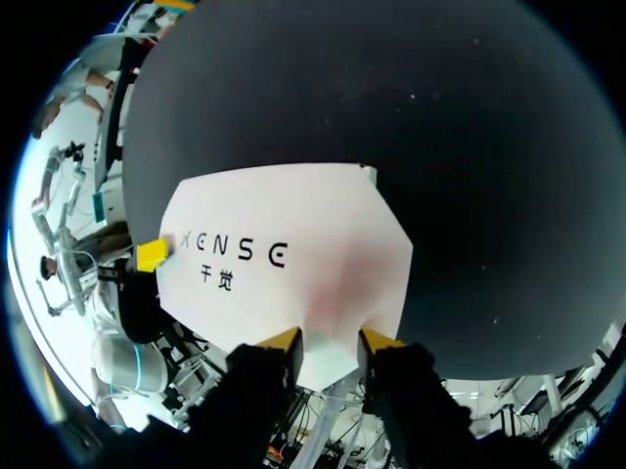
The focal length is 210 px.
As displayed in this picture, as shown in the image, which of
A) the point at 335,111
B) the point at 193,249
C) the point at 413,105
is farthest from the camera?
the point at 193,249

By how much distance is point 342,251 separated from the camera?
120 millimetres

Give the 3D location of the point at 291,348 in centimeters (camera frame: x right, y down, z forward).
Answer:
(-1.5, 4.3, 8.1)

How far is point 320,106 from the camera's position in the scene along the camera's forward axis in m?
0.141

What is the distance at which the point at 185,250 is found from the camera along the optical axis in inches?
6.74

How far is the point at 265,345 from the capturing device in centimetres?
8.2

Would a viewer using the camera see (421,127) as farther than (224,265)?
No

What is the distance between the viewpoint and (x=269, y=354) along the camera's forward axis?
0.074 m

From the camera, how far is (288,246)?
12.7 centimetres

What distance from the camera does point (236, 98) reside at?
0.532ft

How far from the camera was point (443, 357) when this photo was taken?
176mm

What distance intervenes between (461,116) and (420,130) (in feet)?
0.124

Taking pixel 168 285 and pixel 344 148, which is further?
pixel 168 285

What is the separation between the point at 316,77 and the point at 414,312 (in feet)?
0.753

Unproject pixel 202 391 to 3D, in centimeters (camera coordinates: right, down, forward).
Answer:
(-204.7, 231.9, 231.3)

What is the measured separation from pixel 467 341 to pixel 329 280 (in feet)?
0.551

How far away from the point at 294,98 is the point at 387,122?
0.086m

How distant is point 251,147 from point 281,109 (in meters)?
0.048

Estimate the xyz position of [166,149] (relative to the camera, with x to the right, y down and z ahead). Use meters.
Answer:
(-0.267, -0.169, 0.230)

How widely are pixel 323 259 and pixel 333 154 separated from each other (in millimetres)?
89

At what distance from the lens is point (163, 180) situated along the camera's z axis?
0.254 m

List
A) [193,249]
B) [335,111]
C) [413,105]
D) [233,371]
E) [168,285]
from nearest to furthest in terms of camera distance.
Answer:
1. [233,371]
2. [413,105]
3. [335,111]
4. [193,249]
5. [168,285]

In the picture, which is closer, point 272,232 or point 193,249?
point 272,232
